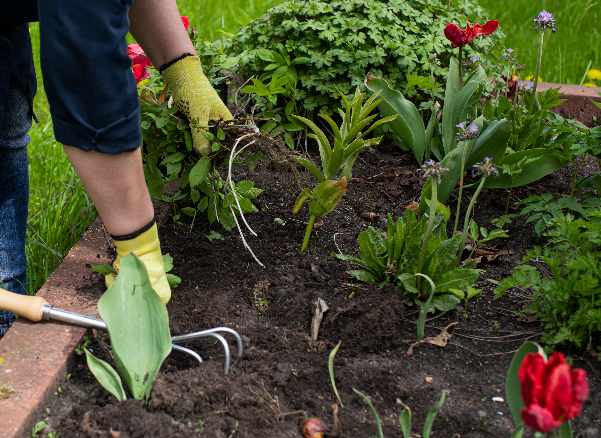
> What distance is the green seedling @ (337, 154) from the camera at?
83.5 cm
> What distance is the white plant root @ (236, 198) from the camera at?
81.6 cm
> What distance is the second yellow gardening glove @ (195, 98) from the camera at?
85.5 cm
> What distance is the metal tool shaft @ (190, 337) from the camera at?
66.2 cm
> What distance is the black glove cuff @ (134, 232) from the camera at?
71.7 cm
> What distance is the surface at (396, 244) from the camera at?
77.3 cm
